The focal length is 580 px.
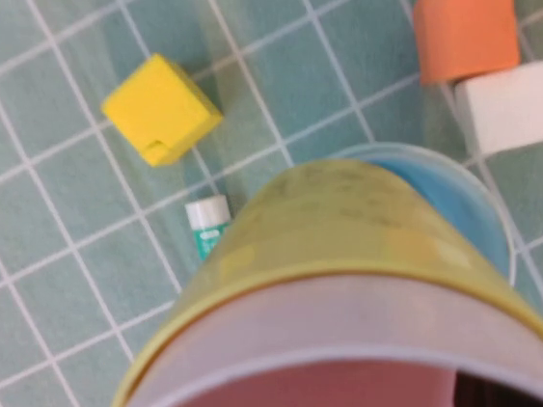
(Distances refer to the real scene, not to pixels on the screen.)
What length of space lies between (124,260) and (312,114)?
11.5cm

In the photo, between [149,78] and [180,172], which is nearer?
[149,78]

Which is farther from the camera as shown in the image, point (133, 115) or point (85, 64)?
point (85, 64)

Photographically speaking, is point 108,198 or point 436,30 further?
point 108,198

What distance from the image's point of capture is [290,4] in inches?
10.48

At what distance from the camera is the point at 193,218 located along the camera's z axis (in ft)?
0.878

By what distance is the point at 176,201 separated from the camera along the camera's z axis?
28.0 centimetres

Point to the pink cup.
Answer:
[292,329]

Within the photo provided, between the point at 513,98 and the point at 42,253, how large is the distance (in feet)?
0.744

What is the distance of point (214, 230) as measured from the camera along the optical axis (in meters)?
0.265

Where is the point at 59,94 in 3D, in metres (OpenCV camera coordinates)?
(-0.101, -0.052, 0.280)

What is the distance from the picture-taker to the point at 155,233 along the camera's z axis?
0.926ft

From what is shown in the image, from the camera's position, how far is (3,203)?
0.289 m

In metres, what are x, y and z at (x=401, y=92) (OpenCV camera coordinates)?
(0.059, -0.051, 0.265)

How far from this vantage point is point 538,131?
0.236 meters

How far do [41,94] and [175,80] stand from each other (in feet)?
0.253

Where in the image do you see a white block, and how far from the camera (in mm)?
(509, 105), 236 mm

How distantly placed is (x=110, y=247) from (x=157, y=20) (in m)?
0.110

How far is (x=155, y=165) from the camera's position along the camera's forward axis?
255 mm
